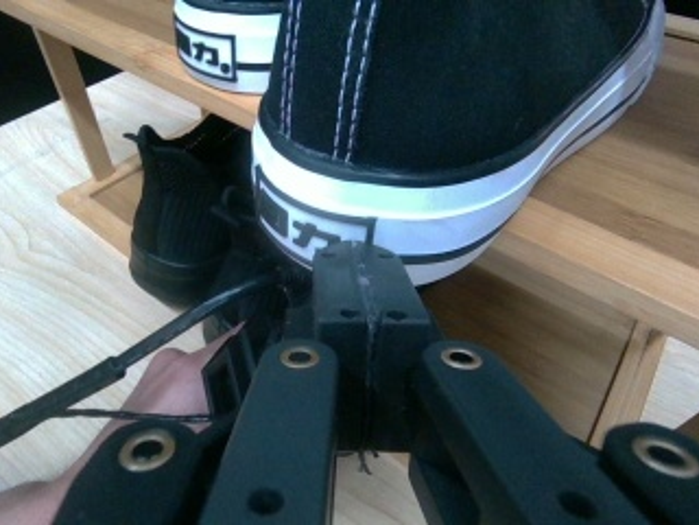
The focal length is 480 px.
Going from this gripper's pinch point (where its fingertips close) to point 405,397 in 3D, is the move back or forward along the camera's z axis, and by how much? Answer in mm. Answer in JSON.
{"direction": "back", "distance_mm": 29}

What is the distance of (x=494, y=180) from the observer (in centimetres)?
13.2

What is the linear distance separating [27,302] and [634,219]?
0.379 metres

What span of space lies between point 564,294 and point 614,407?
94mm

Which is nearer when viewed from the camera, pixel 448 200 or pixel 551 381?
pixel 448 200

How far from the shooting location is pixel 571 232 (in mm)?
147

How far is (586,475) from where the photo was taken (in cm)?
5.4

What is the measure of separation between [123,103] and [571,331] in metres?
0.513

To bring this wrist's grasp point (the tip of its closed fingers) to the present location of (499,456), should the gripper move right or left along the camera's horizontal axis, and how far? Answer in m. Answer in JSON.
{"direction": "right", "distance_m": 0.019}

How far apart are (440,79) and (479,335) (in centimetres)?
25.6

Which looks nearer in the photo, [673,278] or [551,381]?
[673,278]

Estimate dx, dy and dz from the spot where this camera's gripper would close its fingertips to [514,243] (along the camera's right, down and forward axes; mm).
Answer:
(51, -12, 35)

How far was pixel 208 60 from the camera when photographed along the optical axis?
0.178 meters

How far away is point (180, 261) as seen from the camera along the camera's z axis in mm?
304

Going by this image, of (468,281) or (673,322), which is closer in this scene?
(673,322)

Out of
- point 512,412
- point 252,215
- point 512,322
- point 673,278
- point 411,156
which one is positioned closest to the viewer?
point 512,412

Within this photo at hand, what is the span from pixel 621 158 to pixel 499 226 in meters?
0.075

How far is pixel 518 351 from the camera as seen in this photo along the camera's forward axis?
13.49 inches

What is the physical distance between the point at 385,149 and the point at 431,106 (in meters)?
0.023

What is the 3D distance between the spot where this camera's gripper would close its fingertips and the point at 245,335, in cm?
11.1

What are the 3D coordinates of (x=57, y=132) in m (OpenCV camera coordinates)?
(-0.316, -0.141, 0.485)

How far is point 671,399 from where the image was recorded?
0.333 meters

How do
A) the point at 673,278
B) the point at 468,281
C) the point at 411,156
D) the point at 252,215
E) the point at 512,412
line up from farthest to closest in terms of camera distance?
the point at 468,281 > the point at 252,215 > the point at 673,278 > the point at 411,156 > the point at 512,412

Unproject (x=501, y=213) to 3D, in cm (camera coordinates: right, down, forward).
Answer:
(4.3, -1.4, 14.0)

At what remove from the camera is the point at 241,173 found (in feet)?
0.964

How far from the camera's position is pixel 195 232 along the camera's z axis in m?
0.297

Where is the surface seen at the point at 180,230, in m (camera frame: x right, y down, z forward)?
(-0.108, -0.020, 0.293)
